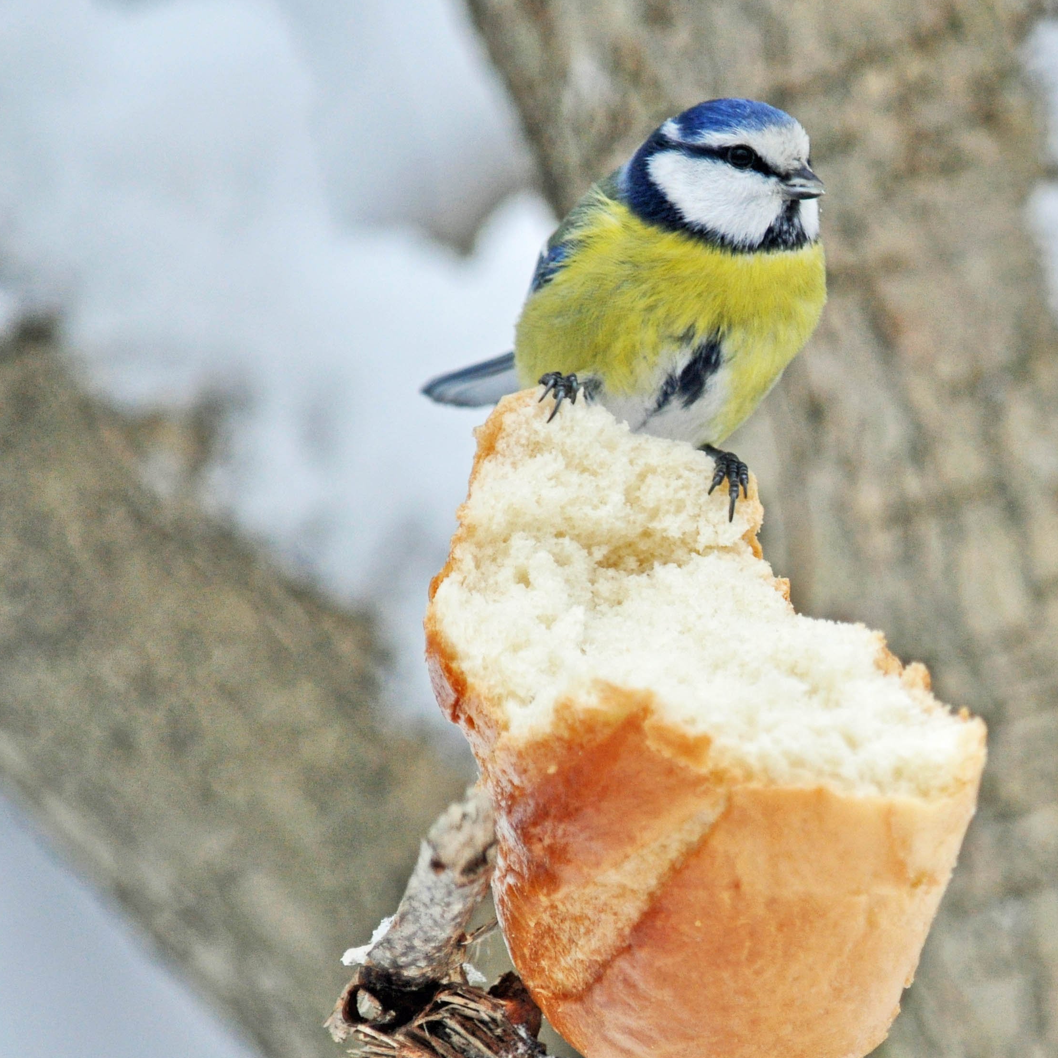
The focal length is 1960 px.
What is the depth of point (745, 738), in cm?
23.2
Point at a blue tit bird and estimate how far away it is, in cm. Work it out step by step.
Position in the image: (674, 284)
Endpoints: (552, 415), (805, 136)
Size in pixels = sqrt((805 - 552)^2 + (415 - 136)^2) = 377 px
Physical size ≈ 6.5 cm
Depth = focal length * physical size / size in pixels = 1960 * 6.5 / 377 = 33.8 cm
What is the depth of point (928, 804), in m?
0.23
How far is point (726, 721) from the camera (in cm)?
23.2
